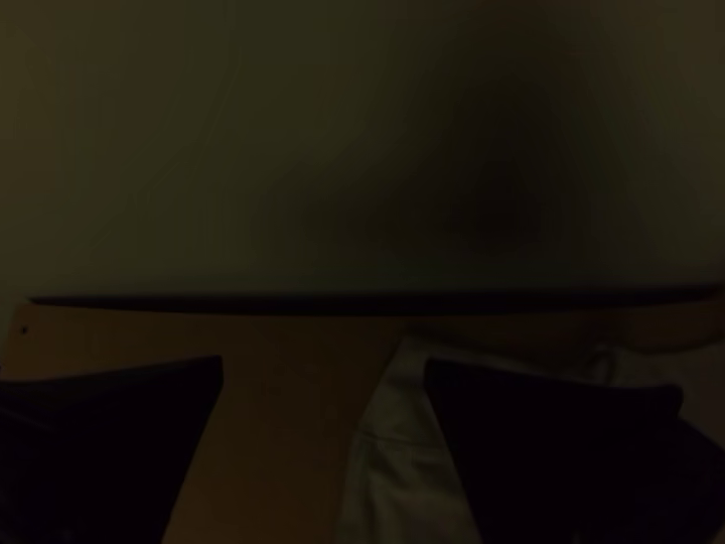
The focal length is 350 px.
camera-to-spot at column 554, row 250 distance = 27cm
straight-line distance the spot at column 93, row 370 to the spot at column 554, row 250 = 39cm
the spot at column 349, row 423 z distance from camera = 21cm
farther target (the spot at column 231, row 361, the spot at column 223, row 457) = The spot at column 231, row 361
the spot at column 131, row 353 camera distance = 22cm
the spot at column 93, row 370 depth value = 20cm
